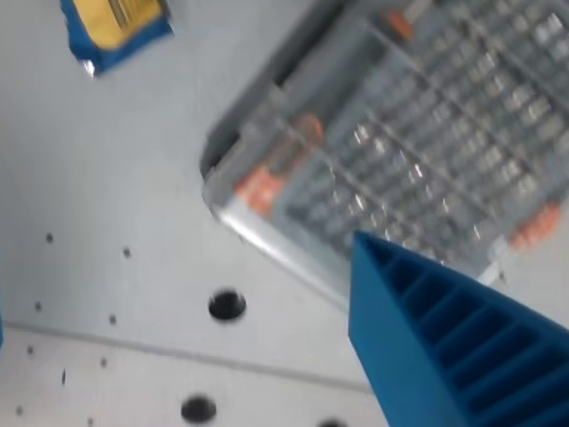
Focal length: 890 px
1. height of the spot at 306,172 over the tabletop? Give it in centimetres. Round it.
2
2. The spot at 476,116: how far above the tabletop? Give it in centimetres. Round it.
2
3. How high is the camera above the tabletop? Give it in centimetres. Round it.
37
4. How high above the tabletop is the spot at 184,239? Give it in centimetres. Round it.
0
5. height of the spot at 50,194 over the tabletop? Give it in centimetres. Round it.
0
